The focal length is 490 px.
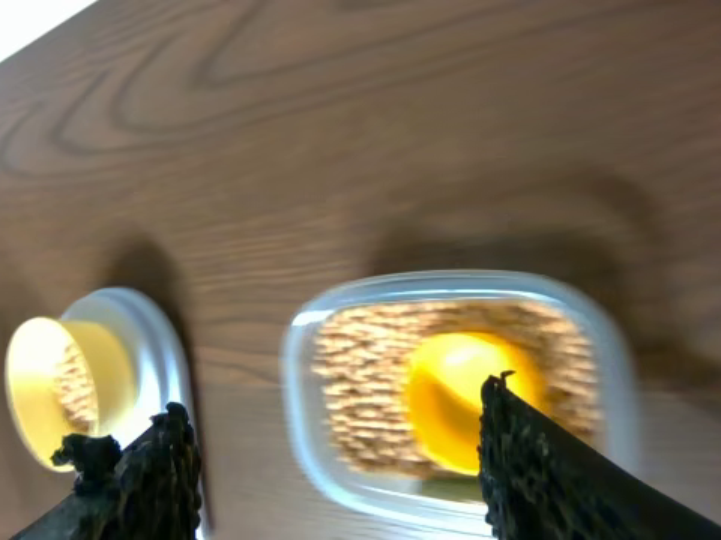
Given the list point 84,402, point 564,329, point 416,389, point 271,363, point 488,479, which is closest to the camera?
point 488,479

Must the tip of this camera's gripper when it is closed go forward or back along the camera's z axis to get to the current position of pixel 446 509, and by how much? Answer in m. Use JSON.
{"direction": "forward", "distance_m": 0.145}

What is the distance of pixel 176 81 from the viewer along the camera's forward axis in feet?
1.25

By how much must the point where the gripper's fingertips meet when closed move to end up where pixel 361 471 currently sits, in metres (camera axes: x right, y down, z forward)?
(0.008, 0.075, 0.171)

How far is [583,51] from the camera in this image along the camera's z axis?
257 mm

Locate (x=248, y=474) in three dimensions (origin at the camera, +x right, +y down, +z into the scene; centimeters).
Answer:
(-8.9, 16.2, 37.9)

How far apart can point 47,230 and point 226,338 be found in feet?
0.84

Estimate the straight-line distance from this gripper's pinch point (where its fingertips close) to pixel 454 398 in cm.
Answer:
16.6

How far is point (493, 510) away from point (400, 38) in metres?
0.28

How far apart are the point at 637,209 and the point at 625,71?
2.70 inches

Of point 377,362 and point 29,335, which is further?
point 29,335

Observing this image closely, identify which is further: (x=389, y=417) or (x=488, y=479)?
(x=389, y=417)

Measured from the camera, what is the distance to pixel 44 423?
38.5 cm

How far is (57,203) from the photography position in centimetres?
46.4

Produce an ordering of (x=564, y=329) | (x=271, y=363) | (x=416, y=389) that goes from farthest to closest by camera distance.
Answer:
(x=271, y=363) > (x=416, y=389) > (x=564, y=329)

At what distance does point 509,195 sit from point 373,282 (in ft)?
0.32

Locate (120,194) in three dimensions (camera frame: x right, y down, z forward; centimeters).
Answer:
(-21.6, -6.8, 42.1)

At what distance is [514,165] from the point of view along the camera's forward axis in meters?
0.28

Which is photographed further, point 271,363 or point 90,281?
point 90,281

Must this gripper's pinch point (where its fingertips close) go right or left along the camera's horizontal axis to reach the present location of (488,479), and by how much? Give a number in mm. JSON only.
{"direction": "right", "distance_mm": 28}

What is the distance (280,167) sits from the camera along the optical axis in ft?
1.12

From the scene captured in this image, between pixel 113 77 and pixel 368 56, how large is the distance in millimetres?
251

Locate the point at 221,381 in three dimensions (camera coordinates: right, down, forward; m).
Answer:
(-0.112, 0.090, 0.384)

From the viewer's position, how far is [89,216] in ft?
1.45

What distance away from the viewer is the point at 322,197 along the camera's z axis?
0.33m

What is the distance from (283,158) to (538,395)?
22.2 cm

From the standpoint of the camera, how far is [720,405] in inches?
9.64
